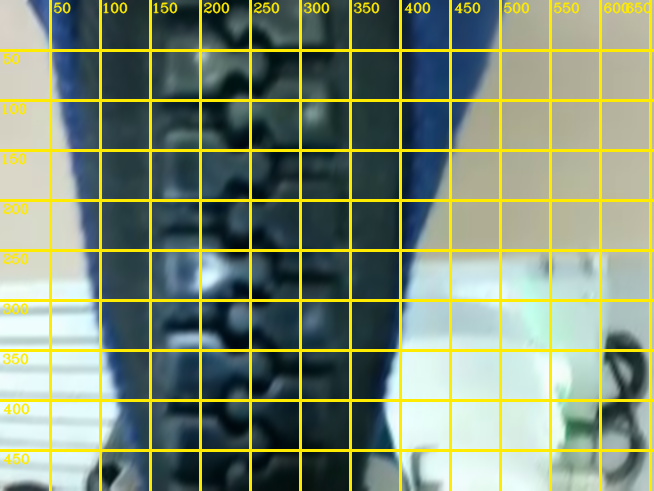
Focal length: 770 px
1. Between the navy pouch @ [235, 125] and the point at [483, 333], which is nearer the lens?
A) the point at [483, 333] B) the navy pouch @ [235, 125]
B)
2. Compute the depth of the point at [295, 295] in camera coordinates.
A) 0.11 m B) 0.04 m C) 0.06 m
C)
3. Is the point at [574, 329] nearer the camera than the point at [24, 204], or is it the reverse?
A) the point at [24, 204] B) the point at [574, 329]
A)
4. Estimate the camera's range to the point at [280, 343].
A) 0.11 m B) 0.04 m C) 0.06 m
C)
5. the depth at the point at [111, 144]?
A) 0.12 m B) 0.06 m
B)
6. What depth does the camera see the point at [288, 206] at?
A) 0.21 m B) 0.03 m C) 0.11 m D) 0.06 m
D)
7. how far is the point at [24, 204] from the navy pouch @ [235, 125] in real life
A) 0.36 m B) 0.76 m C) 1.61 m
A)
